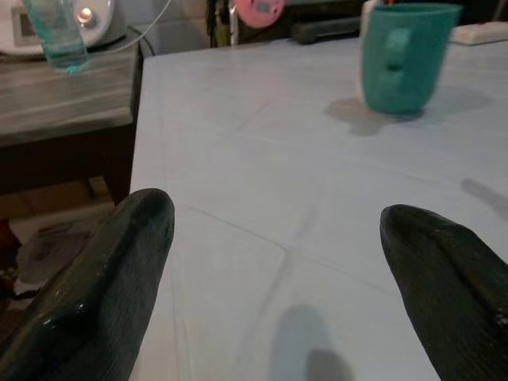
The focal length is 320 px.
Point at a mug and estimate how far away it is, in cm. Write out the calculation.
Pixel: (403, 56)
Edges: (361, 39), (441, 67)
Size in pixels = sqrt((441 - 361)^2 + (67 - 39)^2) = 85 px
Actual size ≈ 7.8 cm
Depth = focal length * actual size / size in pixels = 320 * 7.8 / 85 = 29.4 cm
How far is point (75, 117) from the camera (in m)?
0.40
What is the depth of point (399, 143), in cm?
28.4
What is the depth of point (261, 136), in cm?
31.7
